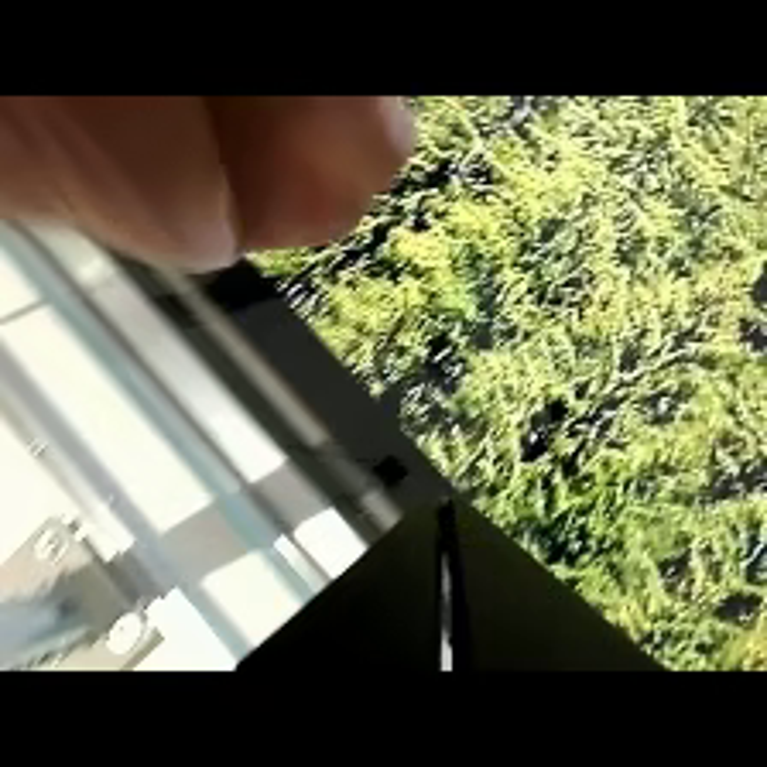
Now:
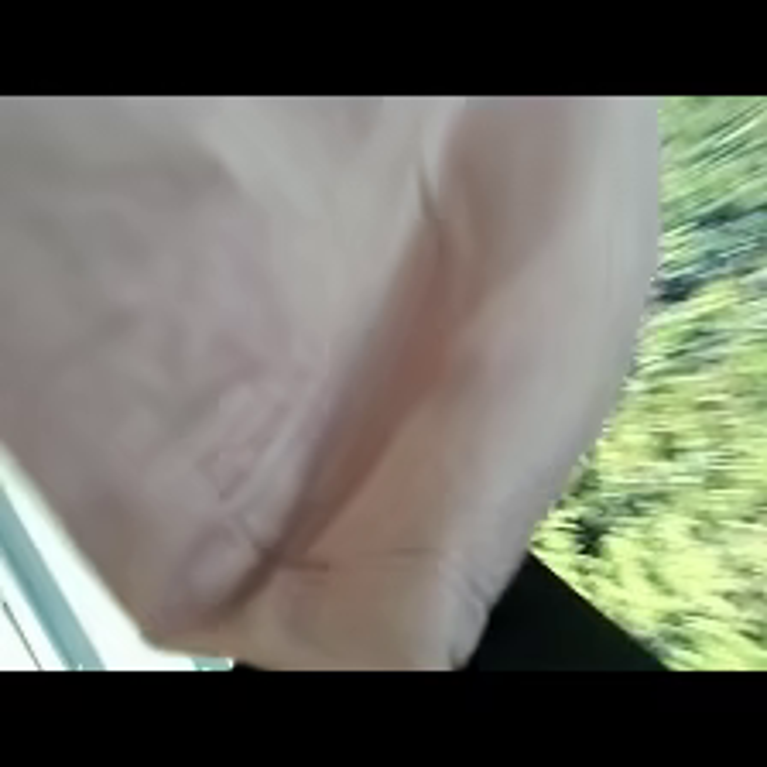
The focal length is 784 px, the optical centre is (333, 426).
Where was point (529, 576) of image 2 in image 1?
on the gripper
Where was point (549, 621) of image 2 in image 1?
on the gripper
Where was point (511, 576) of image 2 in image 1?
on the gripper
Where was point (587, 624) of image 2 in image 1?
on the gripper
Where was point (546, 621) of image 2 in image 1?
on the gripper
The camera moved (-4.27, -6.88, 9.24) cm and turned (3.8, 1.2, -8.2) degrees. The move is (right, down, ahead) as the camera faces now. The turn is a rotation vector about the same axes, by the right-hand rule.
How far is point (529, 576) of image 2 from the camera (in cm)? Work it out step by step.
In image 1: it moves with the camera, so can't triangulate
Depth by eye ≈ 12.4 cm
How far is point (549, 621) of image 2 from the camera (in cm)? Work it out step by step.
In image 1: it moves with the camera, so can't triangulate
Depth by eye ≈ 10.8 cm
